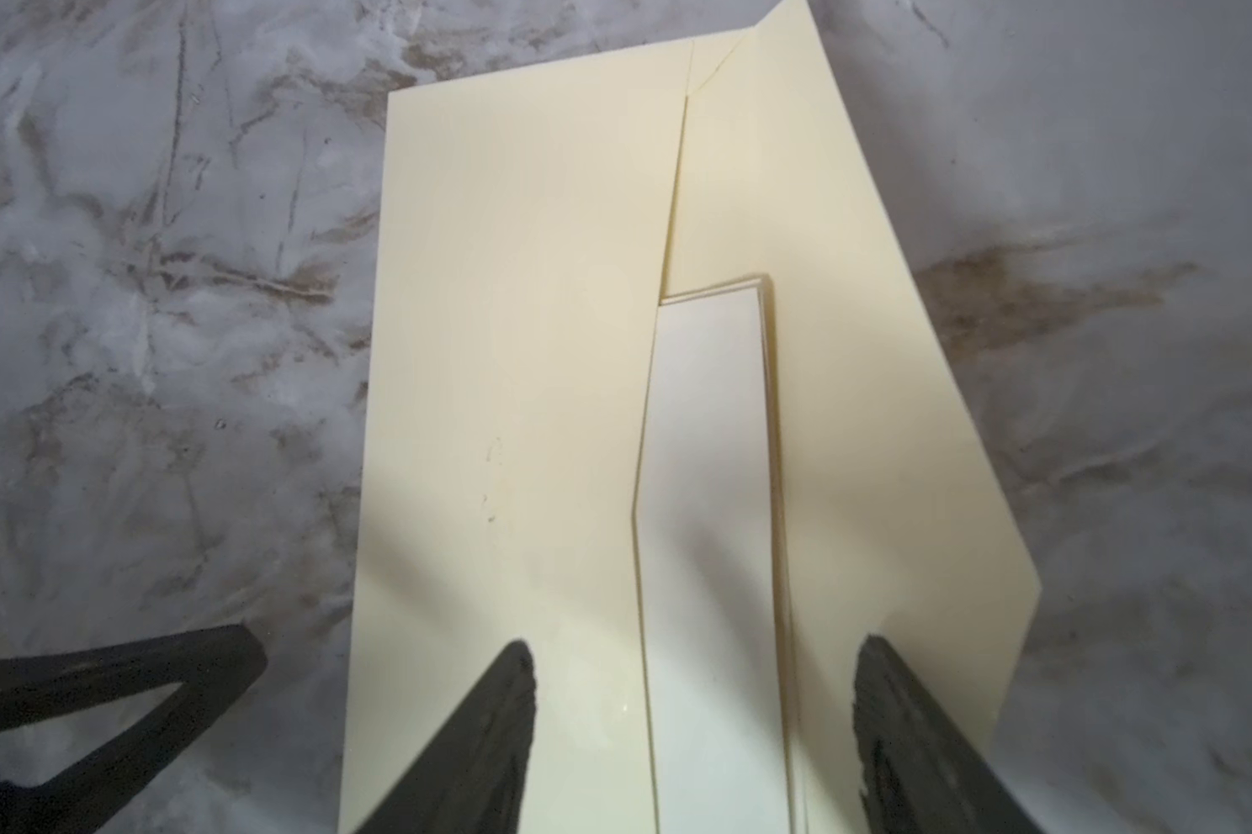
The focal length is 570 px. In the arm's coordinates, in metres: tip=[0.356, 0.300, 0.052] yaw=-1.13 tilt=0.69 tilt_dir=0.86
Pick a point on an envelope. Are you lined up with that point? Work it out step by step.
Envelope: pixel (593, 185)
Going straight down, the gripper lands at: (735, 615)
Error right in the image ≈ -0.036 m
Error up in the image ≈ 0.097 m
Image right, in the arm's axes = (cos(yaw), sin(yaw)) = (cos(-1.13), sin(-1.13)) = (0.427, -0.904)
Image up, in the arm's axes = (-sin(yaw), cos(yaw)) = (0.904, 0.427)
Move = error right × image right + error up × image up = -0.036 × (0.427, -0.904) + 0.097 × (0.904, 0.427) = (0.072, 0.074) m
New position = tip + move = (0.356, 0.300) + (0.072, 0.074) = (0.428, 0.374) m
Length of the move = √(0.072² + 0.074²) = 0.103 m
Lined up (within 0.02 m)? 0.103 ≥ 0.02, so no
